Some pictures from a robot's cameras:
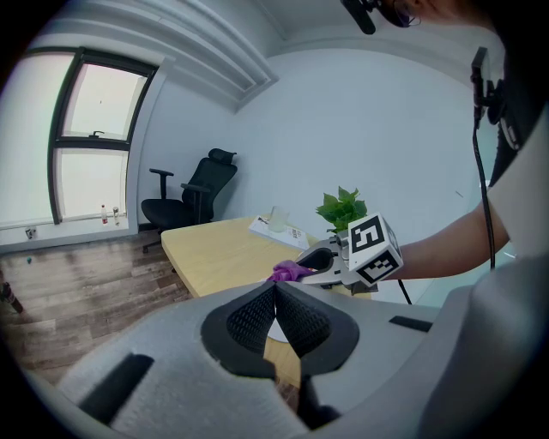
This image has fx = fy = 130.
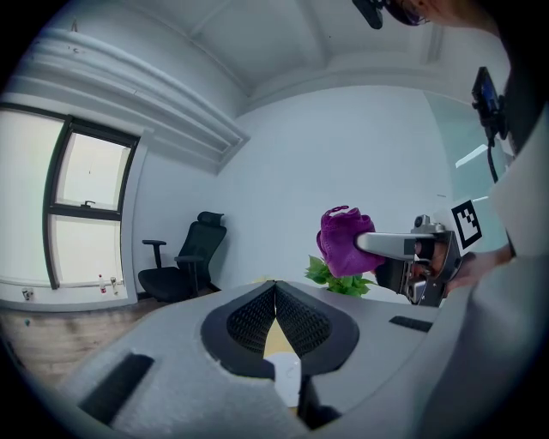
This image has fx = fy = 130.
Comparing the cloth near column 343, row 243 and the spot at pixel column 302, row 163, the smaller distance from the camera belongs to the cloth near column 343, row 243.
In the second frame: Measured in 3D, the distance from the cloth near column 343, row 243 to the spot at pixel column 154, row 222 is 164.4 cm.
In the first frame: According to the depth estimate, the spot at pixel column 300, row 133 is 100.6 cm from the camera.
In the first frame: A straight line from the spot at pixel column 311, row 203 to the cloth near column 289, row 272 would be 86.2 cm long.
